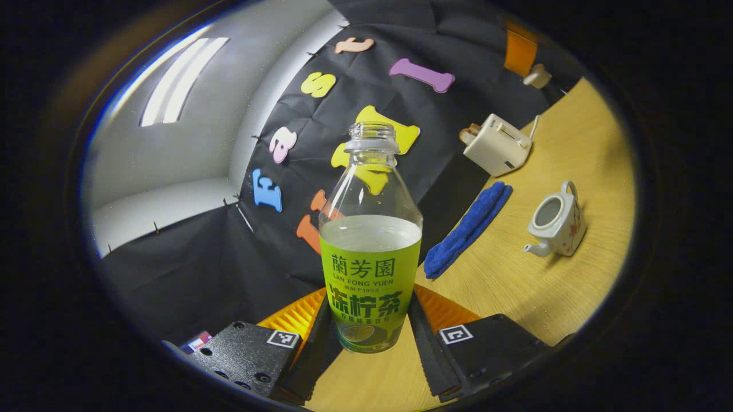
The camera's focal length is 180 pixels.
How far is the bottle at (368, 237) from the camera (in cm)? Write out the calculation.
Actual span ≈ 5.4 cm
Edges: (320, 237), (421, 237)
Span in pixels = 421 - 320 = 101 px
Distance = focal length · actual span / span in pixels = 180 · 5.4 / 101 = 9.6 cm
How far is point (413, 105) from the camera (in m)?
0.600
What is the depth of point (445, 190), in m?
0.604
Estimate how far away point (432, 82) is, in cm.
54.3
